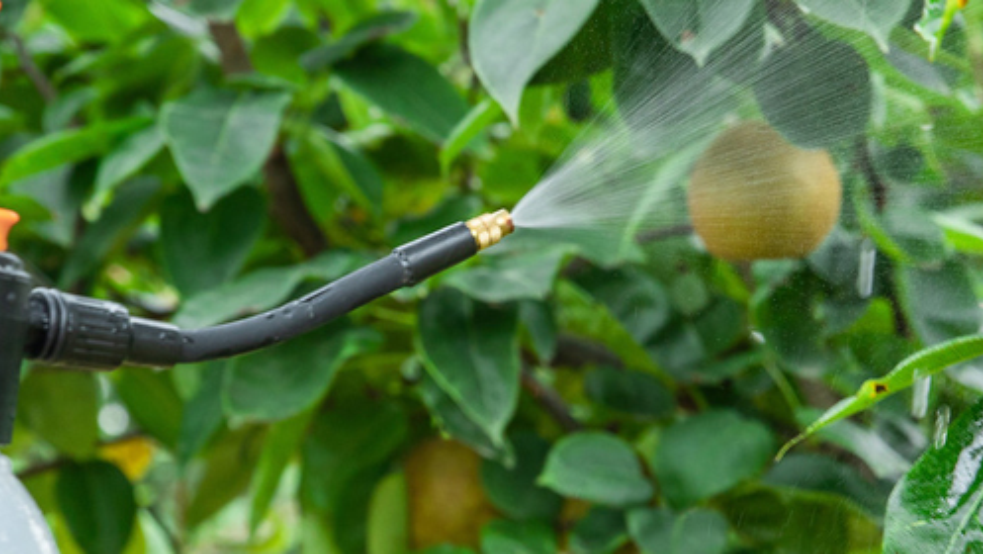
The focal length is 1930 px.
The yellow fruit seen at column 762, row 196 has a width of 0.072 meters.
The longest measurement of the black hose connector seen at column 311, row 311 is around 0.201 meters.
